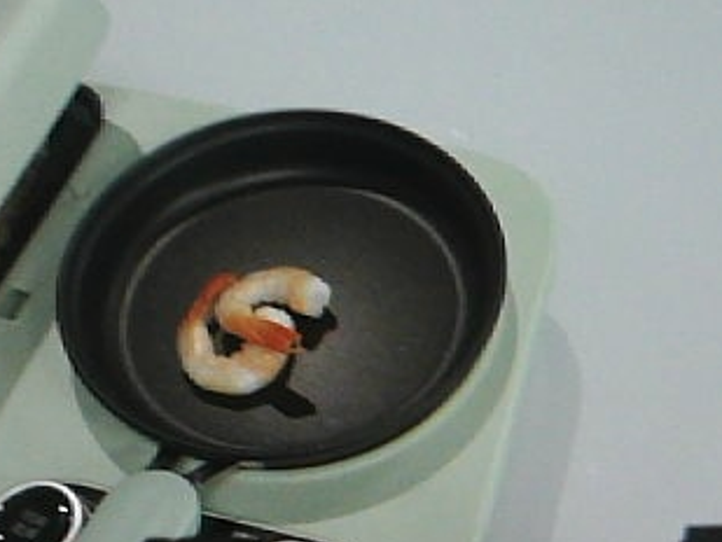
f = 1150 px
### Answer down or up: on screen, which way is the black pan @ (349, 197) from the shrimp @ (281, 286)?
Up.

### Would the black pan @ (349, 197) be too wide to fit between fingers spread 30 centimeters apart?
No.

